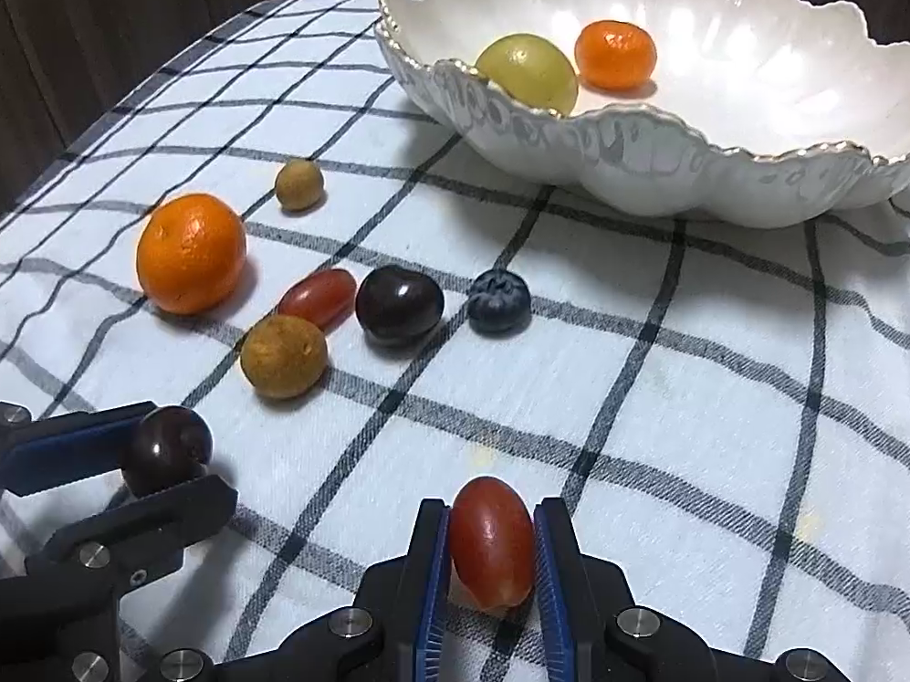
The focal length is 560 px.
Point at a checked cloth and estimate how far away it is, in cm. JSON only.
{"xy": [803, 393], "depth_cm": 16.6}
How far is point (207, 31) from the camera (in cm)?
94.5
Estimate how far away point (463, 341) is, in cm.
18.5
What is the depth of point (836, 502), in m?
0.141
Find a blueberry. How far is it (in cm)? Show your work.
Position in the image: (499, 301)
Opposite edges: (498, 267), (498, 337)
Apparent size = 337 − 267 = 70 px
True size ≈ 2.3 cm
Distance from the camera = focal length × true size ÷ apparent size = 560 × 2.3 ÷ 70 = 18.4 cm
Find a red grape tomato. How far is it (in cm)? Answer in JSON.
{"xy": [490, 540], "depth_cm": 11.6}
